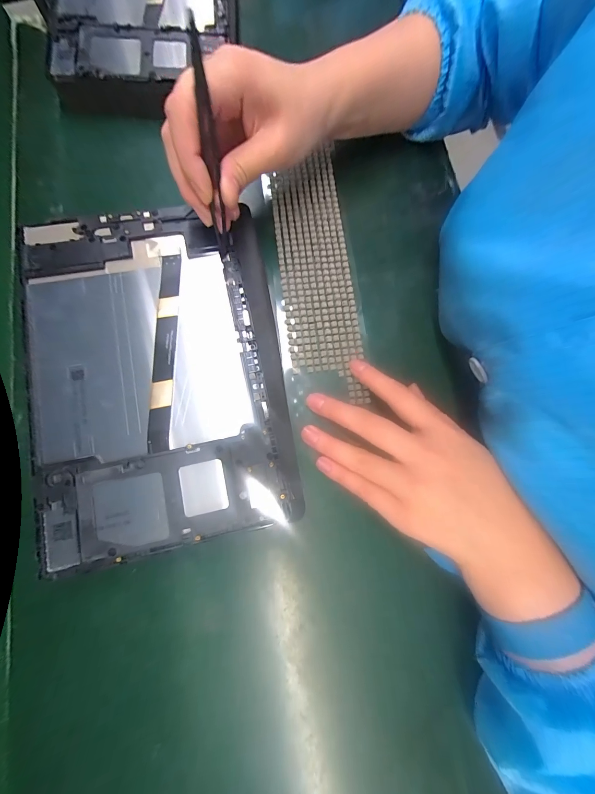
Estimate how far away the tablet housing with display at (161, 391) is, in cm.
20.4
